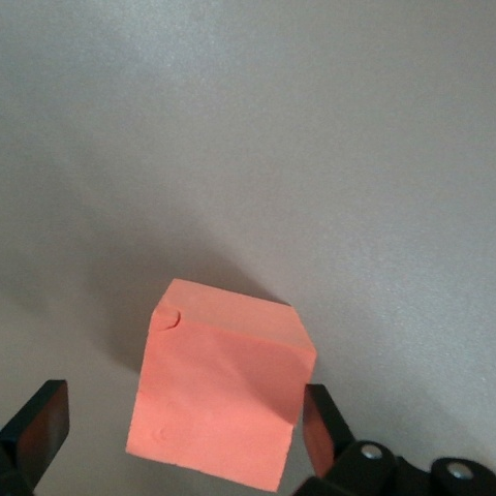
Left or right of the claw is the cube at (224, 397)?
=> Right
